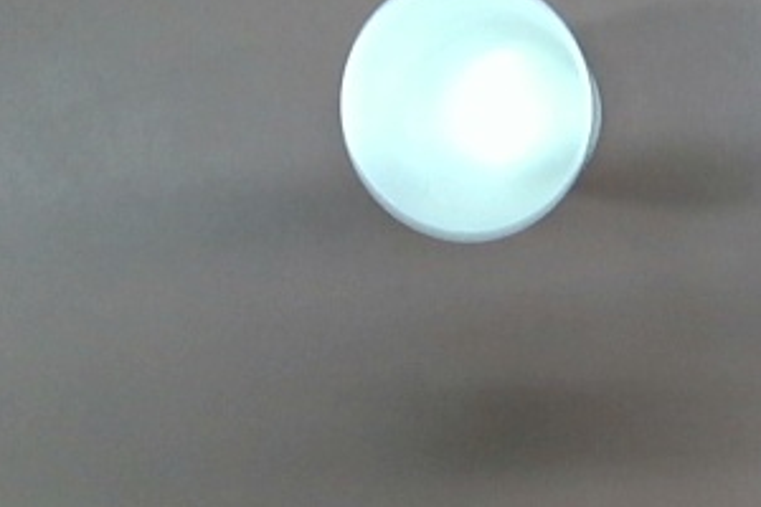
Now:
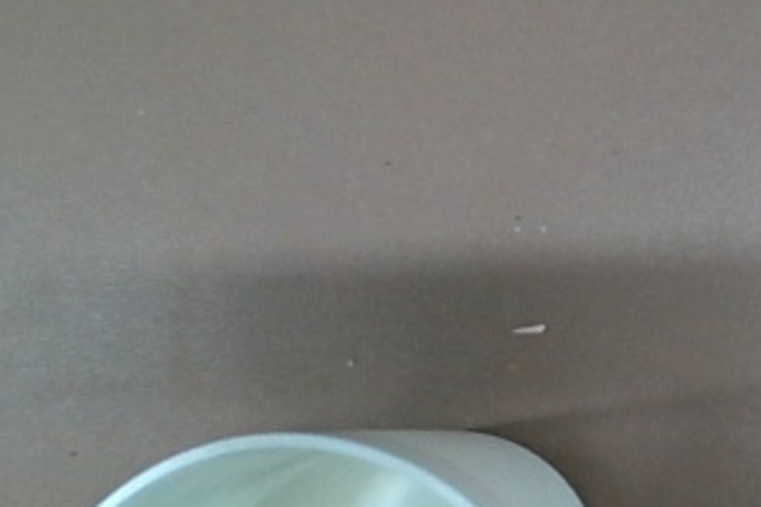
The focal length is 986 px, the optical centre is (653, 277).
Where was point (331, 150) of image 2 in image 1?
out of view
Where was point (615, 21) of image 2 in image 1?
out of view
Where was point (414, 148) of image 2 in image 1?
out of view
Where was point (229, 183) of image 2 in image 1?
out of view
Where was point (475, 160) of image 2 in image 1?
out of view
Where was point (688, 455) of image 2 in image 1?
[650, 47]
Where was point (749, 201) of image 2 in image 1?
out of view
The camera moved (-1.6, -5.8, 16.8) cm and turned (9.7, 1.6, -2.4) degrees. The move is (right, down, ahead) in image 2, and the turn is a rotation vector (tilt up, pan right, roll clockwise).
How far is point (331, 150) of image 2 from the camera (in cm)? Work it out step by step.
In image 1: out of view, so can't triangulate
Depth by eye ≈ 20.4 cm
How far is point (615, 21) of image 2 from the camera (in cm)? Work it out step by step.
In image 1: out of view, so can't triangulate
Depth by eye ≈ 20.0 cm
